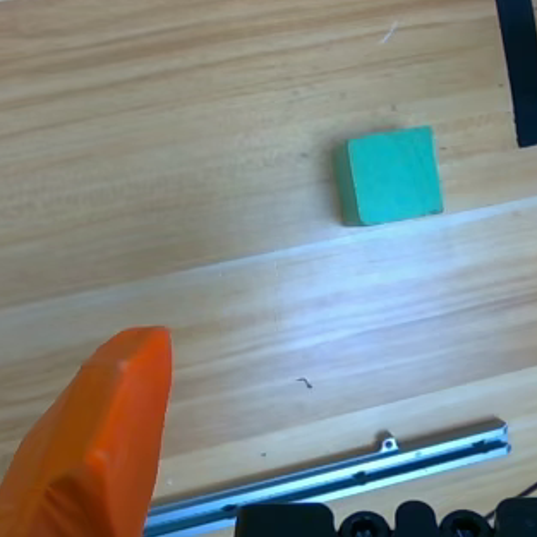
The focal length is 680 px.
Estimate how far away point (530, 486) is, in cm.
38.0
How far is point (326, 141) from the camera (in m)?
0.34
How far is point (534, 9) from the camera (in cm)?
35.0
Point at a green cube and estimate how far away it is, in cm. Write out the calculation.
Location: (388, 179)
Edge pixels: (339, 185), (437, 168)
Span in pixels = √((437 − 339)² + (185 − 168)²) = 99 px
Physical span ≈ 4.6 cm
Depth = focal length × physical span / span in pixels = 680 × 4.6 / 99 = 31.6 cm
